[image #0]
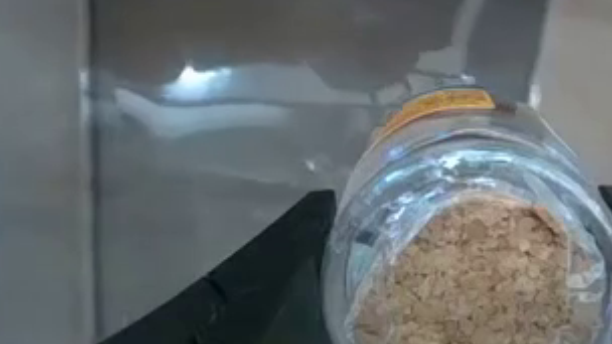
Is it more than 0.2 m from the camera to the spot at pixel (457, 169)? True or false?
False
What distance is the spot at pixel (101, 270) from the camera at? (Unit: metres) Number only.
0.206
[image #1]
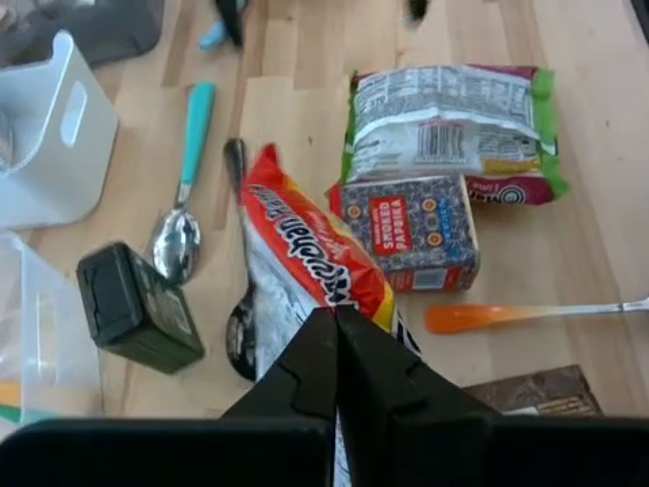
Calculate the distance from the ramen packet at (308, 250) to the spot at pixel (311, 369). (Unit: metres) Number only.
0.056
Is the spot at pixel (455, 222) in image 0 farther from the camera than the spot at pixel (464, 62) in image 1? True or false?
False
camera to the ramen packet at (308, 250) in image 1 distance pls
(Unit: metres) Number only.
0.125
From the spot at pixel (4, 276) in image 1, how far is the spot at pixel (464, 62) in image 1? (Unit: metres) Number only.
0.418
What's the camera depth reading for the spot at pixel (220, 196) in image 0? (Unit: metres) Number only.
0.199
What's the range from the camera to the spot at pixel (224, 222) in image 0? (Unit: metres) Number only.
0.202
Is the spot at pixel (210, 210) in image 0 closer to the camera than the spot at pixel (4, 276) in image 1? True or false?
True
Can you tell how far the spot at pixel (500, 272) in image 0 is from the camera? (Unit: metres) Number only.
0.083
